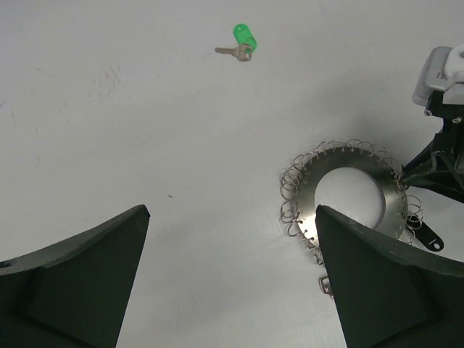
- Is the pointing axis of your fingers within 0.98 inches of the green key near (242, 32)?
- no
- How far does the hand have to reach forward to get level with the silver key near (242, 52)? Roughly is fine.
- Roughly 12 inches.
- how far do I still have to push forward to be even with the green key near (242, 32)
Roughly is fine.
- 13 inches more.
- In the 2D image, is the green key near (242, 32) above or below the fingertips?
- In the 2D image, the green key near (242, 32) is above the fingertips.
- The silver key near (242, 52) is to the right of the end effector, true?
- yes
